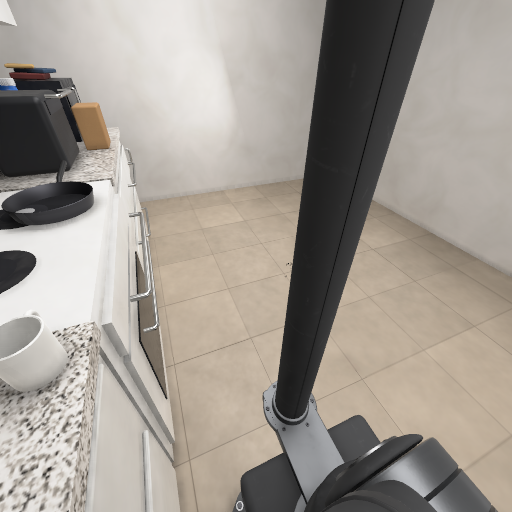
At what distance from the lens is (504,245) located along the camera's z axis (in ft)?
6.449

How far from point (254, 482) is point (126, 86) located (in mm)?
2972

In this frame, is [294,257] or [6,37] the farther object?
[6,37]

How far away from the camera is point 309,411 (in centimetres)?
41.0

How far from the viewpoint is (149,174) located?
2.816 m

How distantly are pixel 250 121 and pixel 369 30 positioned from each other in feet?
10.323

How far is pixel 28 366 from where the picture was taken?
0.361 meters

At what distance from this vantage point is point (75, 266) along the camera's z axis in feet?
2.102

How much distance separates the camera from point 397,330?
61.48 inches

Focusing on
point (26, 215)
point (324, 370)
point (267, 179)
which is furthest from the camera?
point (267, 179)

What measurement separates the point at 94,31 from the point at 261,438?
3.105 m

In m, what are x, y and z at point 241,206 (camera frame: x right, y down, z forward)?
(-0.168, -0.572, 2.895)

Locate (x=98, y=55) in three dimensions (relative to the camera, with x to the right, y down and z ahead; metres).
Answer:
(-1.340, -1.706, 2.132)

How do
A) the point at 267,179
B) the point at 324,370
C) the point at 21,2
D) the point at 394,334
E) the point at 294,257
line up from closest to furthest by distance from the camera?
the point at 294,257 < the point at 324,370 < the point at 394,334 < the point at 21,2 < the point at 267,179

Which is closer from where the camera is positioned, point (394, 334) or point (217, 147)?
point (394, 334)

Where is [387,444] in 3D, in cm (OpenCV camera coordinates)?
(10.8, 15.5, 20.6)

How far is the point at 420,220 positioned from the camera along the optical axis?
256.4cm

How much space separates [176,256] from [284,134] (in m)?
2.109

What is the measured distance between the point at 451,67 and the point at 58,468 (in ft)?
10.117

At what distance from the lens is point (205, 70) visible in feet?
8.108

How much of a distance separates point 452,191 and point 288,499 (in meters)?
2.699

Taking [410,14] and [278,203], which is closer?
[410,14]

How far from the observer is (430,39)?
2.122 meters
